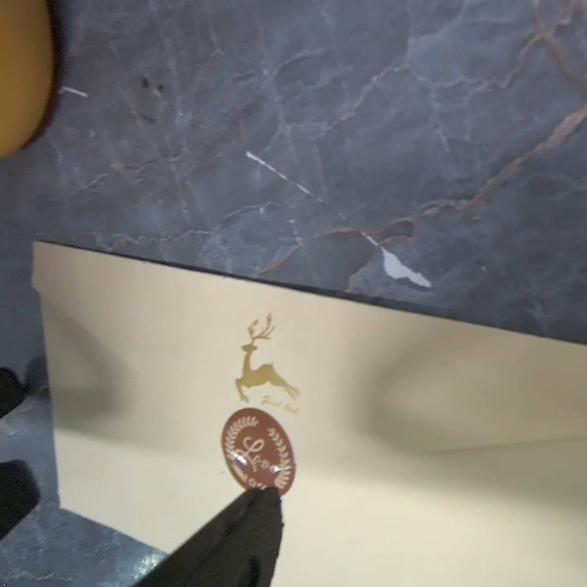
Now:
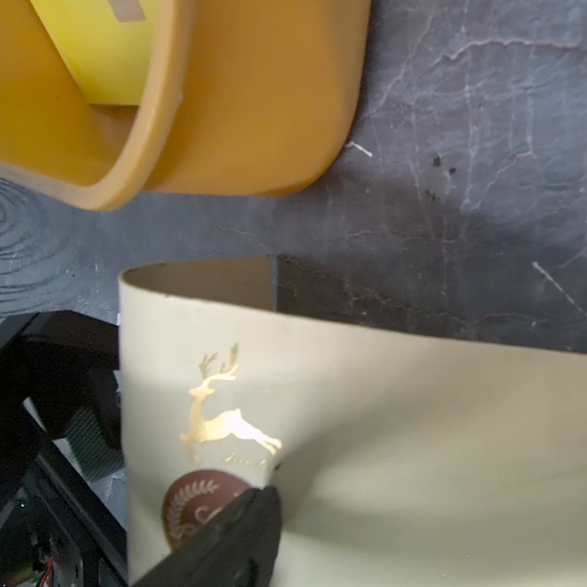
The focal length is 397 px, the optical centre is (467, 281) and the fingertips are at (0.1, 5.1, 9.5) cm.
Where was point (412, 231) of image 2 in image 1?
[142, 160]
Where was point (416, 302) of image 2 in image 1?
[163, 230]
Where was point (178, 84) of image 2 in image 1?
out of view
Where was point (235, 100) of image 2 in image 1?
out of view
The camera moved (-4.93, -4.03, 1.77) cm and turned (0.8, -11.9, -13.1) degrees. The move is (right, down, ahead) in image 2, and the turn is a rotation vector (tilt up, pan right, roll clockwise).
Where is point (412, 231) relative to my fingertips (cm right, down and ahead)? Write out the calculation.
In image 1: (142, 160)
Lens distortion: small
With the camera's turn undone = (142, 160) rotated by (-0.8, 11.9, 13.1) degrees = (291, 127)
Shift in x = 291 - 412 = -121 px
Pixels from centre = 291 - 467 = -176 px
Depth = (focal length * move right - pixels from centre * move ahead) / shift = (397 * (-4.93) - (-176) * 1.77) / (-121) = (-1957.21 - (-311.52)) / (-121) = -1645.69 / (-121) = 13.6 cm
Right of the camera = (x - centre x) * depth / focal length = (412 - 467) * 13.6 / 397 = -1.9 cm
Down from the camera = (y - centre y) * depth / focal length = (231 - 281) * 13.6 / 397 = -1.7 cm
From the fingertips = (right, down, depth) - fingertips = (-1.9, -1.7, 13.6) - (0.1, 5.1, 9.5) = (-2.0, -6.8, 4.1) cm
Is that point where the fingertips would close? no
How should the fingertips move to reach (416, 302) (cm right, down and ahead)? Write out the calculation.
In image 1: (163, 230)
Lens distortion: small
With the camera's turn undone = (163, 230) rotated by (-0.8, 11.9, 13.1) degrees = (293, 190)
Shift in x = 293 - 416 = -123 px
Pixels from centre = 293 - 467 = -174 px
Depth = (focal length * move right - pixels from centre * move ahead) / shift = (397 * (-4.93) - (-174) * 1.77) / (-123) = (-1957.21 - (-307.98)) / (-123) = -1649.23 / (-123) = 13.4 cm
Right of the camera = (x - centre x) * depth / focal length = (416 - 467) * 13.4 / 397 = -1.7 cm
Down from the camera = (y - centre y) * depth / focal length = (302 - 281) * 13.4 / 397 = 0.7 cm
From the fingertips = (right, down, depth) - fingertips = (-1.7, 0.7, 13.4) - (0.1, 5.1, 9.5) = (-1.8, -4.4, 3.9) cm
Is that point where the fingertips would close? no
